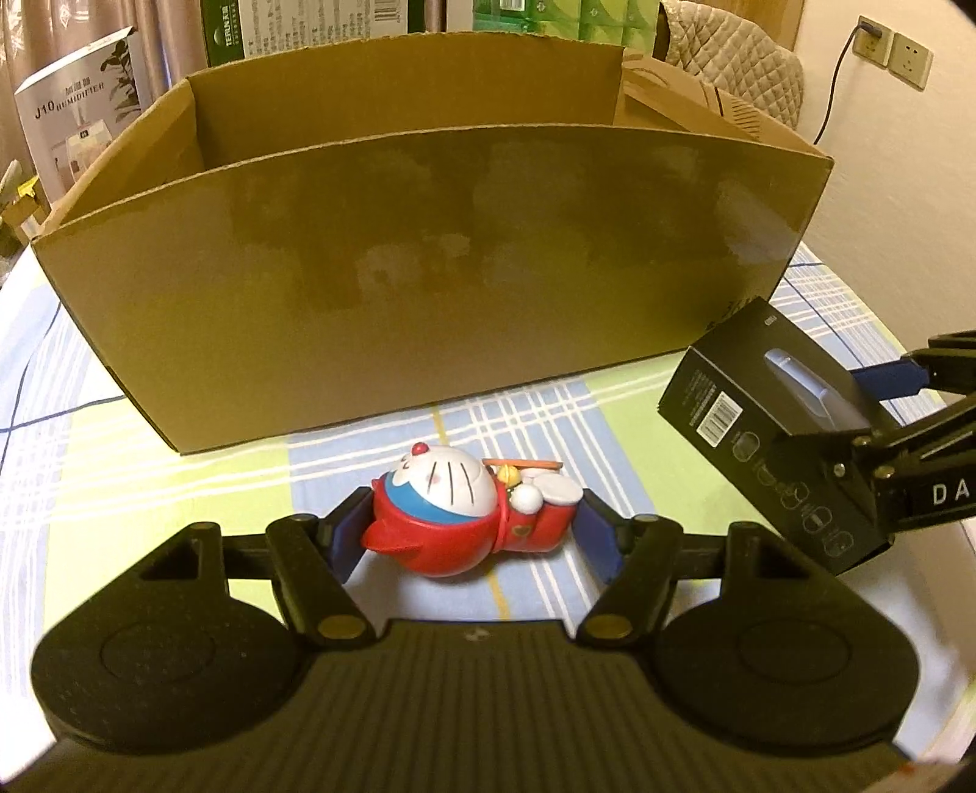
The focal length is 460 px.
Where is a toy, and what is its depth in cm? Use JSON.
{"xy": [442, 510], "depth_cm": 12.6}
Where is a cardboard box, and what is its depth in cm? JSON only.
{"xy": [320, 235], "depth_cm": 12.2}
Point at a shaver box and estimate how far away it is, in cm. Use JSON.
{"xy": [754, 394], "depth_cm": 16.2}
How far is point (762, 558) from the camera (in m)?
0.08
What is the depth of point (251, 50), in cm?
28.1
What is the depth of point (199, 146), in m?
0.24
